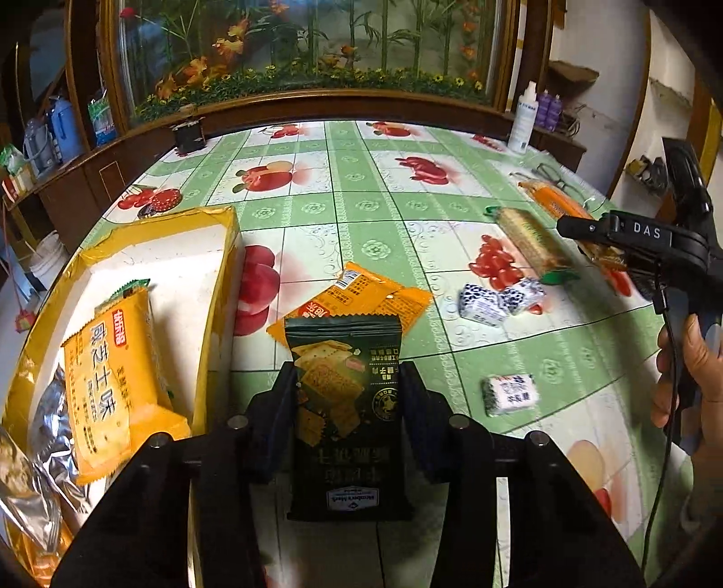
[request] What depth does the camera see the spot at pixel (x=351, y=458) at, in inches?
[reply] Looks like 3.7 in.
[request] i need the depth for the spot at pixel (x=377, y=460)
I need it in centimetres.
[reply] The depth is 9.2 cm.
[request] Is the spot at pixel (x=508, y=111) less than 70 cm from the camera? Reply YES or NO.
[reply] NO.
